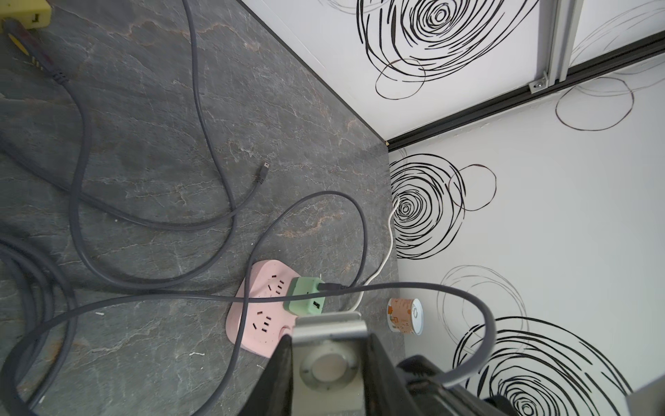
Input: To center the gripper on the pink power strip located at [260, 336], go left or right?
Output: left
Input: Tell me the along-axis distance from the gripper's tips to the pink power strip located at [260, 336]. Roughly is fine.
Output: 0.11 meters
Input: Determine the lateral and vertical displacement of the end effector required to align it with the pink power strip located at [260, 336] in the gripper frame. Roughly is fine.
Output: 0.08 meters to the left, 0.15 meters down
